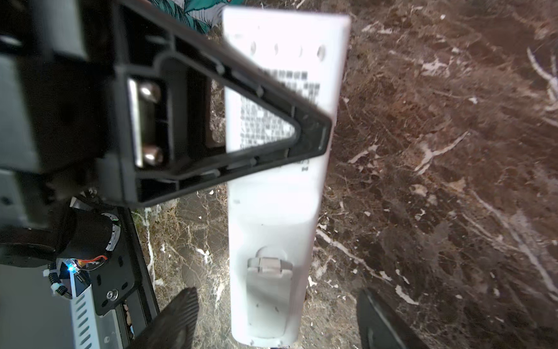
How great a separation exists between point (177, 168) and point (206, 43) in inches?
1.71

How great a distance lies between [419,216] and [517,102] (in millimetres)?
163

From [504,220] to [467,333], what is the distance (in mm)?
103

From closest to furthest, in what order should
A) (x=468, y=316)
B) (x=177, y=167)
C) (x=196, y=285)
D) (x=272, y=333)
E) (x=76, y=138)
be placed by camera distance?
(x=76, y=138), (x=177, y=167), (x=272, y=333), (x=468, y=316), (x=196, y=285)

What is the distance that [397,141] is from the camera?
0.863ft

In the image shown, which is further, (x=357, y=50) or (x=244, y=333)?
(x=357, y=50)

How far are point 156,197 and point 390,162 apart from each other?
0.251 meters

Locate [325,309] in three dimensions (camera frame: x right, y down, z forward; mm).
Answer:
(48, 131, 222)

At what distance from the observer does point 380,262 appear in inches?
8.78

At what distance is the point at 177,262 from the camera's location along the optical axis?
29.0 centimetres

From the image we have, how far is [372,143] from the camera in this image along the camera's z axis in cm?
27.1

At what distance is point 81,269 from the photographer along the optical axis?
0.331m

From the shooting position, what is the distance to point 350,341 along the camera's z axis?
206mm

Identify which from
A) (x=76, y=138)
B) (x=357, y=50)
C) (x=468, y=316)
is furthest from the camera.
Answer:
(x=357, y=50)

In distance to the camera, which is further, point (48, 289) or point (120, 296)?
point (48, 289)

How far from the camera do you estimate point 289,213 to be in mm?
108

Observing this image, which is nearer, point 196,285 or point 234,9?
point 234,9

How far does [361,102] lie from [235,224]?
256mm

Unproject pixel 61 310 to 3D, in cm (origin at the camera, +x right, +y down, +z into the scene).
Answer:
(-32.9, 19.1, 31.5)

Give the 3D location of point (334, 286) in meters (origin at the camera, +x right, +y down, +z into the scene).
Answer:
(0.058, 0.111, 0.227)

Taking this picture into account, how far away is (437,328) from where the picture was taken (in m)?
0.192

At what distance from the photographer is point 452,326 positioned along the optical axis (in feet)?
0.623
